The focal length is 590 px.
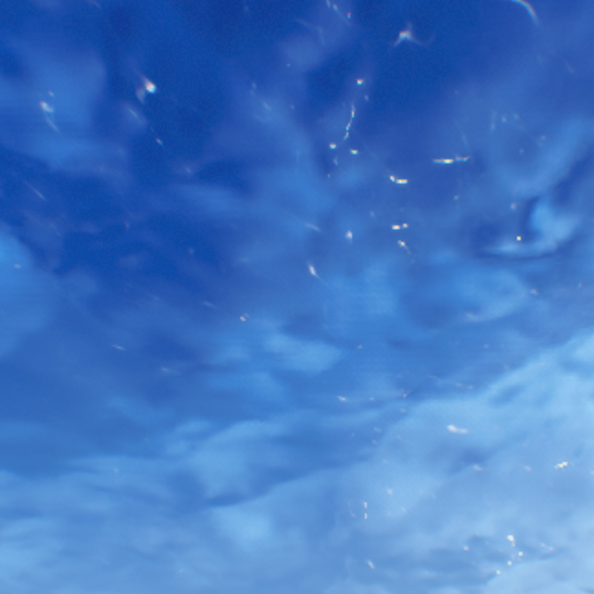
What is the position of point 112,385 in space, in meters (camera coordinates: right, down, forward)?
(-3.12, 1.60, 10.43)

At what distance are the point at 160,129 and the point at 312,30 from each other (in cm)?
216

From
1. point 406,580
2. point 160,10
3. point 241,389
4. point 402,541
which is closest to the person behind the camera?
point 160,10

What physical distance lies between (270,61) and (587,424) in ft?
31.1

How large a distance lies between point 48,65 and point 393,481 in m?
9.97

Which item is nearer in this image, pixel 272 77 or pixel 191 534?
pixel 272 77

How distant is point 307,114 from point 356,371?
4.68m

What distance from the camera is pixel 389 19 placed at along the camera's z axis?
677 cm

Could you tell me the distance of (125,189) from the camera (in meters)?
8.07

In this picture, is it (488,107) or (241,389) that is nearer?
(488,107)

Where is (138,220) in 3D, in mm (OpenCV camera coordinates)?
(-2086, -974, 8364)

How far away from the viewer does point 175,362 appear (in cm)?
1010

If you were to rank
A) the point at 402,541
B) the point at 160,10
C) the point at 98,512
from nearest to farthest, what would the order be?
the point at 160,10 < the point at 98,512 < the point at 402,541

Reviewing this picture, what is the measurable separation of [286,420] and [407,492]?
12.9 feet

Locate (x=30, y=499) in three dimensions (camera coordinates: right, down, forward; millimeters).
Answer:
(-5515, 4315, 12583)

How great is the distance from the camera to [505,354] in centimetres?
1018

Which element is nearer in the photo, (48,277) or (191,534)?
(48,277)

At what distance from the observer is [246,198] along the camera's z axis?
816 cm

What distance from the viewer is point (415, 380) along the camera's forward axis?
415 inches

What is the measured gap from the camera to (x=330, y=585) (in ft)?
52.5

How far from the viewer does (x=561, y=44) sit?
22.7ft

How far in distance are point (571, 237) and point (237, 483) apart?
8.28 meters

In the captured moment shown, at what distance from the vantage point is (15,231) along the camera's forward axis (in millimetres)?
8456
